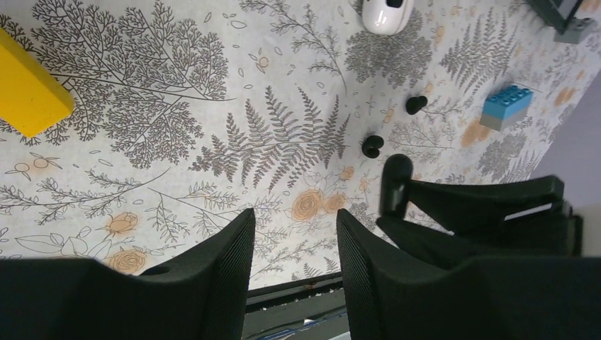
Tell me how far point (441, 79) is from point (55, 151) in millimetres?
369

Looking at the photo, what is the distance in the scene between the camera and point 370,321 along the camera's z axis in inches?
2.88

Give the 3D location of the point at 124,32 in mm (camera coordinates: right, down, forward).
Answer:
(-103, -82, 175)

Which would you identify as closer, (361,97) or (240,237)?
(240,237)

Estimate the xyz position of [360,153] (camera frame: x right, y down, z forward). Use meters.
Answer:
(0.064, -0.022, 0.336)

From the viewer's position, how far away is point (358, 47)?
10.57 inches

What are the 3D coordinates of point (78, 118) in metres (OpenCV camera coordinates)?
(-0.135, -0.033, 0.182)

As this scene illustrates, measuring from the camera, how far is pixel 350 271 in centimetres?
10.1

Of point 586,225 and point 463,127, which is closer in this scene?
point 586,225

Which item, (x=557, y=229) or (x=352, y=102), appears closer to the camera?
(x=557, y=229)

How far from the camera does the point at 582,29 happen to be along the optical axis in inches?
16.60

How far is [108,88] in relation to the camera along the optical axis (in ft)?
0.60

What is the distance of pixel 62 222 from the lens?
20.5 cm

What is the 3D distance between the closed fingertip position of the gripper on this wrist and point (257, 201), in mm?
146

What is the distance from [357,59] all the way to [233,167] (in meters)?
0.15

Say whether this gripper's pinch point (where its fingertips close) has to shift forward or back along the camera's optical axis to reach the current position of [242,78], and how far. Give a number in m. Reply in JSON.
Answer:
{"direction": "forward", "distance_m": 0.076}

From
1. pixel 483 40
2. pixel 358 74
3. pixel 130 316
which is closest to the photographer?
pixel 130 316

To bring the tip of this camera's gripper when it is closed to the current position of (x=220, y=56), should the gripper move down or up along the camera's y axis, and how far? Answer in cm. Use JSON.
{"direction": "up", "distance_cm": 9.9}

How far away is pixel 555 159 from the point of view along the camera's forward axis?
70.0cm

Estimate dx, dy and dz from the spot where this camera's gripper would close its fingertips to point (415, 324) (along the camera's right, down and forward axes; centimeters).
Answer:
(2.2, 0.8, -9.6)

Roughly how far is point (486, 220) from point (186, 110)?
257mm

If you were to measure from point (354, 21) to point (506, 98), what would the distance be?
0.972ft

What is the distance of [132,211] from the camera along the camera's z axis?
22.8 cm

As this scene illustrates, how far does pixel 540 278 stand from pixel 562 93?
0.73m

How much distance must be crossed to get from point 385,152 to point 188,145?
228mm

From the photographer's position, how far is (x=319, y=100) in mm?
272

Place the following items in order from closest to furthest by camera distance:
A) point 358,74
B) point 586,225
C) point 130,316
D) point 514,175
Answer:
1. point 130,316
2. point 586,225
3. point 358,74
4. point 514,175
